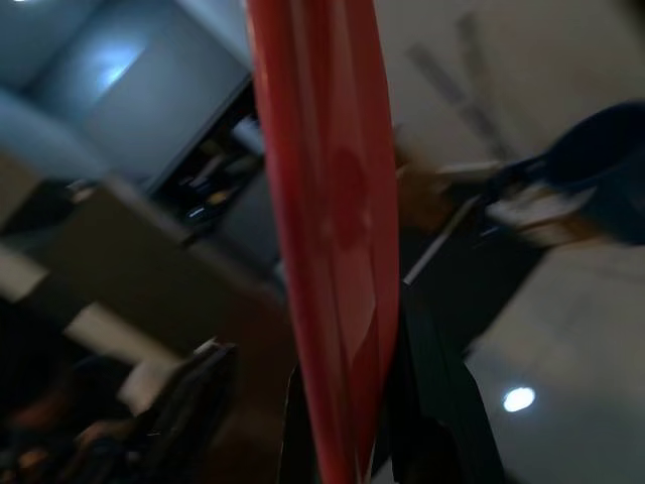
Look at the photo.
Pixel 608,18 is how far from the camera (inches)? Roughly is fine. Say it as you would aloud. thirty-three inches
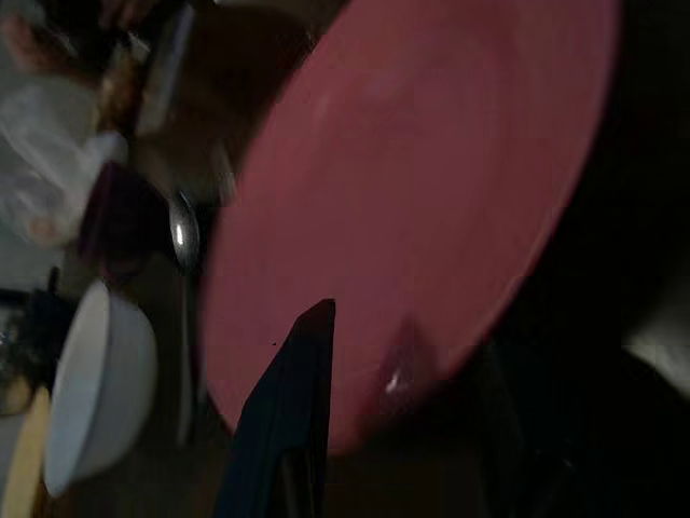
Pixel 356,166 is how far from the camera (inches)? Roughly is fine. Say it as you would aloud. eight inches
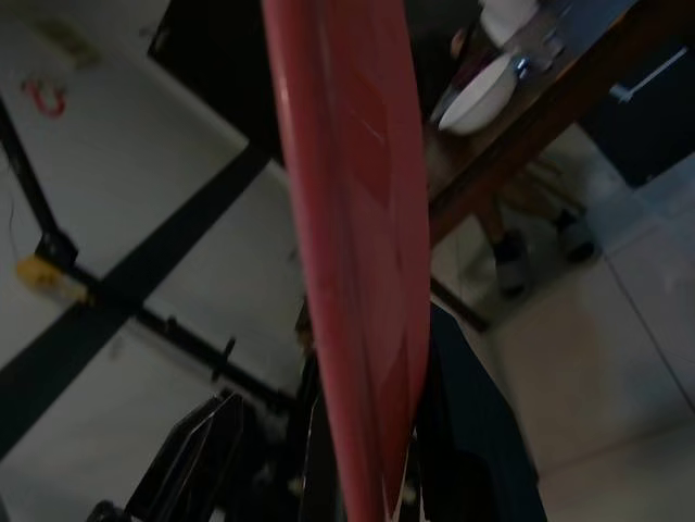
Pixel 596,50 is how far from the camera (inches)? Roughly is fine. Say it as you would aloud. twenty-two inches
